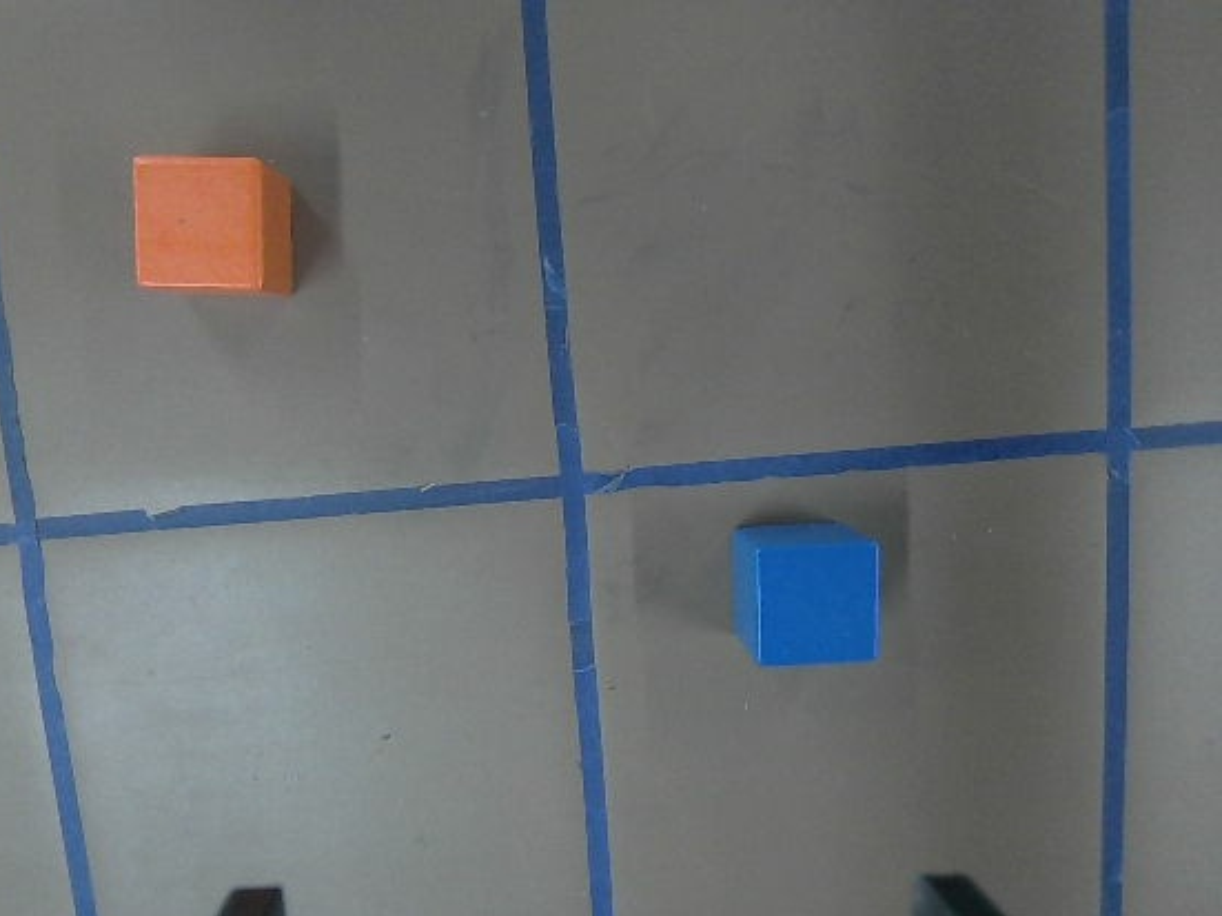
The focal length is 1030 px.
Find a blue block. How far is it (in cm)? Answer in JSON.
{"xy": [806, 577], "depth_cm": 40.8}
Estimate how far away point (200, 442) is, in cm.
45.7
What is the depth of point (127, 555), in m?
0.467
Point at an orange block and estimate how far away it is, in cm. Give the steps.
Location: (209, 216)
Endpoints: (136, 222), (292, 226)
Apparent size = √((292 − 136)² + (226 − 222)²) = 156 px
Physical size ≈ 6.1 cm
Depth = focal length × physical size / apparent size = 1030 × 6.1 / 156 = 40.3 cm
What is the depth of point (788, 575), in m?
0.409
